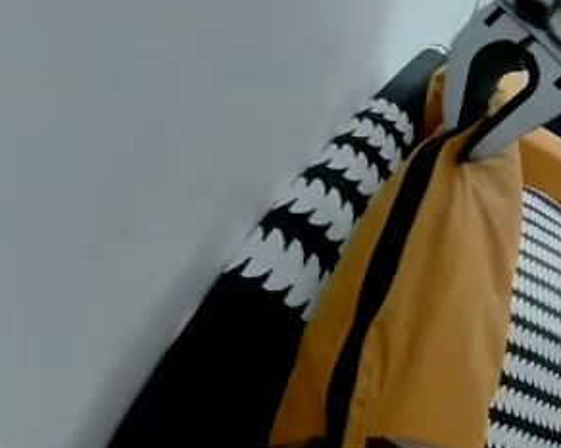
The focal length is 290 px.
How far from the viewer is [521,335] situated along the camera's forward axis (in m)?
0.352

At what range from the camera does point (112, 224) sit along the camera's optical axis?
117 millimetres

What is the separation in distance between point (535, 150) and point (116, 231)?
0.747 metres

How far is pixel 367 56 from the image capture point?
0.298 metres

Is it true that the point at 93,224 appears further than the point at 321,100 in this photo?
No

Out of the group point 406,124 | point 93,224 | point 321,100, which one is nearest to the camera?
point 93,224

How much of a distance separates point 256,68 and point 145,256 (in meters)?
0.118

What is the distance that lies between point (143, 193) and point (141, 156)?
1.5 cm

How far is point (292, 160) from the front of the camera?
231 millimetres

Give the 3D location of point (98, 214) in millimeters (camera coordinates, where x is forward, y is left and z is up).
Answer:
(111, 70, 6)

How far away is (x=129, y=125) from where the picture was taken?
4.52 inches

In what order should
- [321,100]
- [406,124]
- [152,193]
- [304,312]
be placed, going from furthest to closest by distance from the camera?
[406,124] > [321,100] > [304,312] > [152,193]

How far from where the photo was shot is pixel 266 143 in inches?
7.73

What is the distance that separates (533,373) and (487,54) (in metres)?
0.475

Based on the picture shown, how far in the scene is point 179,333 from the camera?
160 mm

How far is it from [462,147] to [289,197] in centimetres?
13.8

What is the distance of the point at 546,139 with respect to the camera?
48.7cm

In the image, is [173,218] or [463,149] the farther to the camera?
[463,149]

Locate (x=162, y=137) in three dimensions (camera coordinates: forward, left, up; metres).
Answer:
(0.130, 0.051, 0.039)

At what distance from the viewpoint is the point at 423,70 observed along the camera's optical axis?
42.6 centimetres

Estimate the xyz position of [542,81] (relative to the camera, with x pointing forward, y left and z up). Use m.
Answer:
(0.147, -0.166, 0.111)

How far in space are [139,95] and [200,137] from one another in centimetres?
4.0

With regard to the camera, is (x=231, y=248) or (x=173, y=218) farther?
(x=231, y=248)
